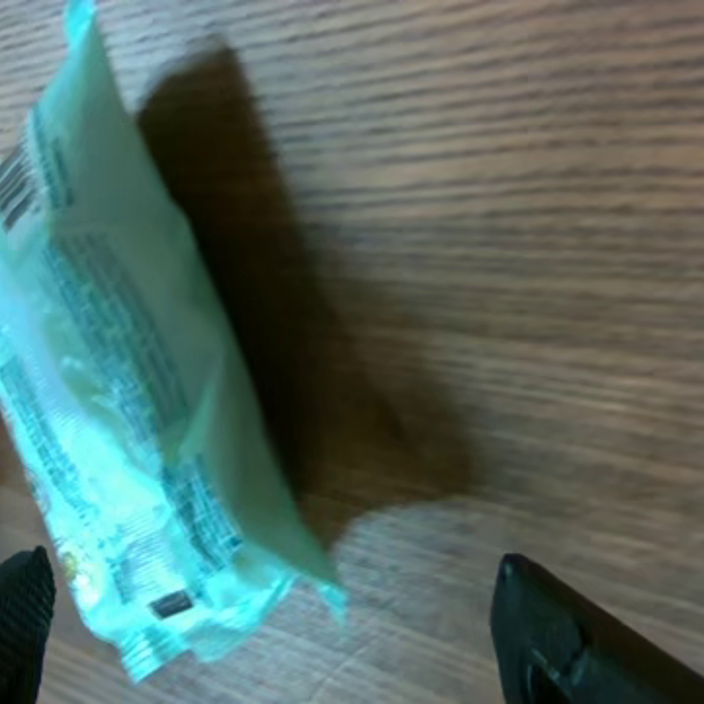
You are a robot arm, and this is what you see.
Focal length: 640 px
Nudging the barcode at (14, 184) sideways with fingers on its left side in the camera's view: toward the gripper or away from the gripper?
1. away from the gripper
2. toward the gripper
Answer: 2
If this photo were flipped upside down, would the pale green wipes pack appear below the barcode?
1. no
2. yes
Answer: 1
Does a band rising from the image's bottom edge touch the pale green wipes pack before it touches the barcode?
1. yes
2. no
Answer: 1
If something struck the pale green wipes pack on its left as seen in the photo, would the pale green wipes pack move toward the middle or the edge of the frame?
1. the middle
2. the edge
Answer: 1
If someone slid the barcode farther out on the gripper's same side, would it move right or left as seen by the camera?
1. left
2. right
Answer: 1
